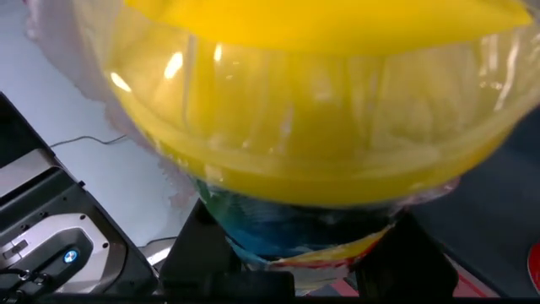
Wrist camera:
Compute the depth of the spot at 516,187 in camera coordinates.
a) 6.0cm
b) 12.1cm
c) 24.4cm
c)
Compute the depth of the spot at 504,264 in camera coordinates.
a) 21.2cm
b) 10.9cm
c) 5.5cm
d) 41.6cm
a)
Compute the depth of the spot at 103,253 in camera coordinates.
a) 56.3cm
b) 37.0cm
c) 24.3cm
b)
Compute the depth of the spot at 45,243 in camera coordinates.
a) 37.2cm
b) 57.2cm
a)
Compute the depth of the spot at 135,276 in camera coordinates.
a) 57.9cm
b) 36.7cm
b)
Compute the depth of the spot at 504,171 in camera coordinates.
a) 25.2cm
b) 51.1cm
a)
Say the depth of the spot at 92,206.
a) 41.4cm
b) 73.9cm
a)
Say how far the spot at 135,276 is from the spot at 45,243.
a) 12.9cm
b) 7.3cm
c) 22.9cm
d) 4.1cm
a)
